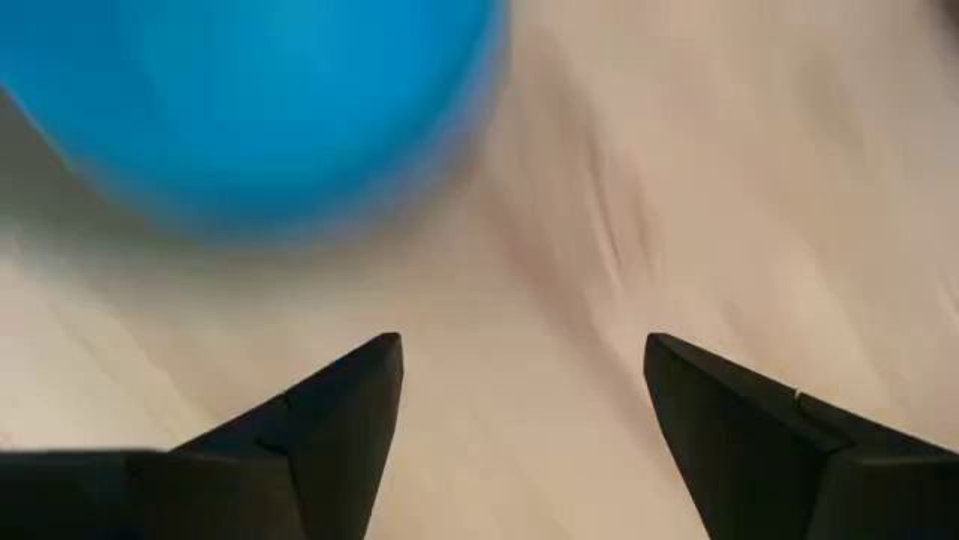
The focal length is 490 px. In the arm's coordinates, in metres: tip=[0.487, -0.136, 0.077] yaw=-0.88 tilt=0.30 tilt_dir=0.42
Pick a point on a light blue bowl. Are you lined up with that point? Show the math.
Light blue bowl: pixel (255, 117)
Going straight down, the gripper lands at: (494, 310)
Error right in the image ≈ -0.083 m
Error up in the image ≈ 0.069 m
Image right, in the arm's axes = (cos(yaw), sin(yaw)) = (cos(-0.88), sin(-0.88)) = (0.637, -0.771)
Image up, in the arm's axes = (-sin(yaw), cos(yaw)) = (0.771, 0.637)
Move = error right × image right + error up × image up = -0.083 × (0.637, -0.771) + 0.069 × (0.771, 0.637) = (0.000, 0.108) m
New position = tip + move = (0.487, -0.136) + (0.000, 0.108) = (0.487, -0.028) m
Length of the move = √(0.000² + 0.108²) = 0.108 m
Lined up (within 0.02 m)? 0.108 ≥ 0.02, so no
